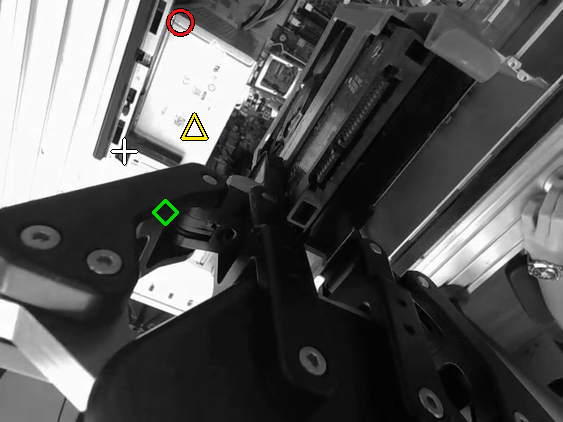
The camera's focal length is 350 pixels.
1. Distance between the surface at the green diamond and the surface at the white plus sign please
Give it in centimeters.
28.3 cm
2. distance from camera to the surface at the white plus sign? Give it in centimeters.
34.0 cm
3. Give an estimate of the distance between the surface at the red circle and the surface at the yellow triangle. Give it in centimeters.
9.1 cm
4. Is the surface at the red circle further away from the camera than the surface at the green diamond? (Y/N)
Y
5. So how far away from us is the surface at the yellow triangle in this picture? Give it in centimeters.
33.8 cm
